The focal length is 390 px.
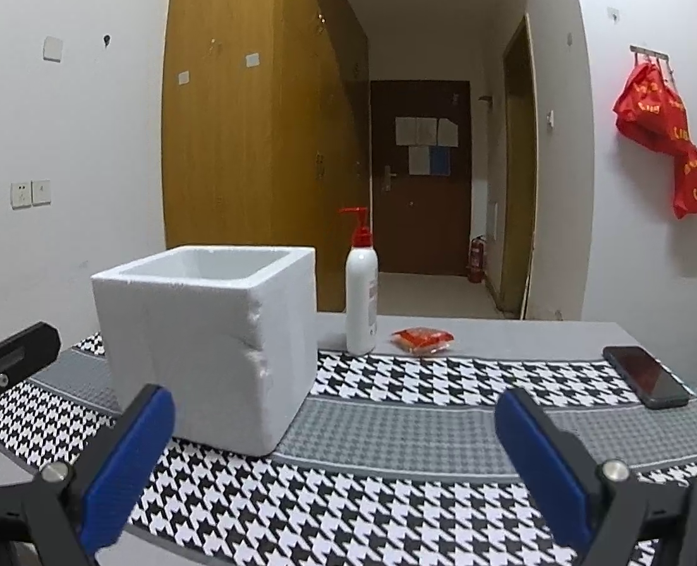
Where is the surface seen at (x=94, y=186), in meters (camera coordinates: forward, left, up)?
(1.233, 0.980, 0.374)

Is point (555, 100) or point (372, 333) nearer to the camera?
point (372, 333)

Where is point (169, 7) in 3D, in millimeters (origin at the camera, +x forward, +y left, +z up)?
(1419, 881, 1381)

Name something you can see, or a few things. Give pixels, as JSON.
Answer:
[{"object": "red bags", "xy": [668, 132]}]

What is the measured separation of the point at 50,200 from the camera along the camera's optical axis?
3.391 feet

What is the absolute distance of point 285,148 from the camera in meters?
1.657

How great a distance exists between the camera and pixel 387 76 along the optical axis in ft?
11.901

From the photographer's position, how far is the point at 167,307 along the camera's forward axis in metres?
0.291

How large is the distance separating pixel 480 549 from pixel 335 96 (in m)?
2.634

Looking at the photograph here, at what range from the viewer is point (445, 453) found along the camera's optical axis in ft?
1.059

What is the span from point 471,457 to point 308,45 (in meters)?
2.084

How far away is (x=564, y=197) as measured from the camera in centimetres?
152.7

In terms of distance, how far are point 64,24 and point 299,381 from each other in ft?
4.972

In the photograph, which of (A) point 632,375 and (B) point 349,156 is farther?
(B) point 349,156

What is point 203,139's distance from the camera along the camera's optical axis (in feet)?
5.127

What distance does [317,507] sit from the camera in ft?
0.862

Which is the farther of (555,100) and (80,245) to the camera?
(555,100)

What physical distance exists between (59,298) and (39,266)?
5.93 inches
